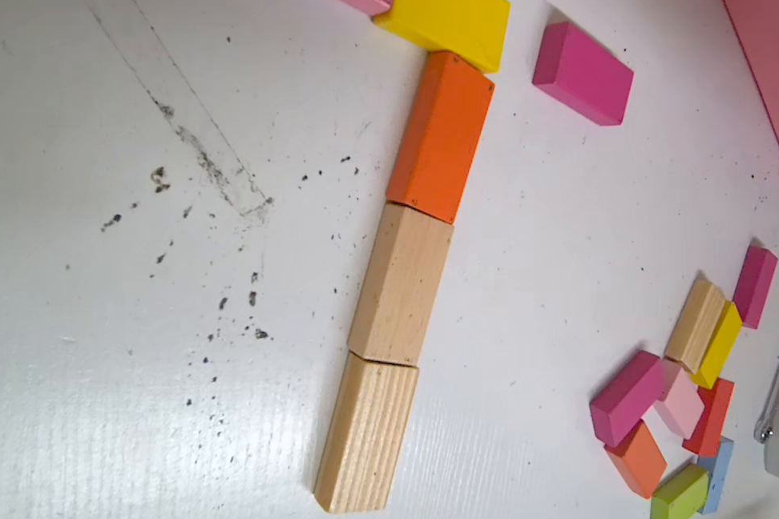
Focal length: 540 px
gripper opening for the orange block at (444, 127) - 3.1 cm.
